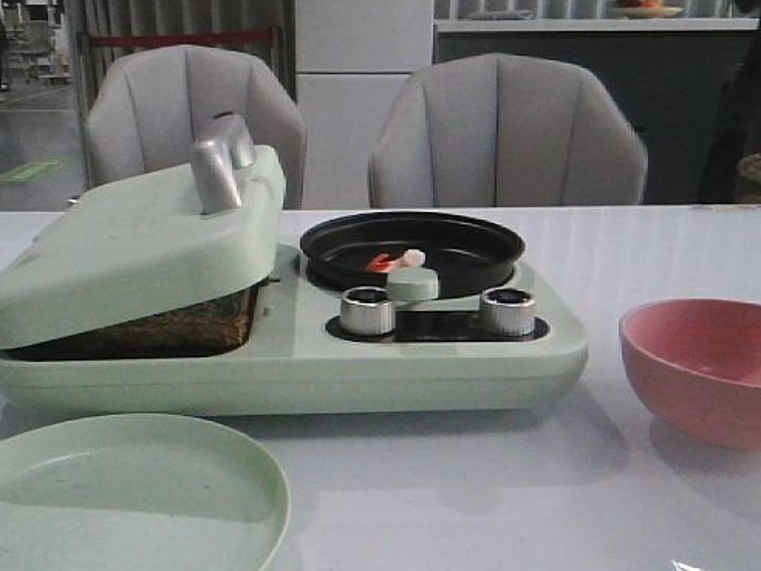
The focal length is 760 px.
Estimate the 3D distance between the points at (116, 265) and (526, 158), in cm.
114.1
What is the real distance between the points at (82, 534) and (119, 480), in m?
0.05
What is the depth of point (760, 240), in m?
0.85
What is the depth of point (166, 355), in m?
0.43
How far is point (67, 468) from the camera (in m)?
0.42
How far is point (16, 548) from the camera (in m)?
0.35
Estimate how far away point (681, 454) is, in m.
0.45
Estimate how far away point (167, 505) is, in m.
0.39
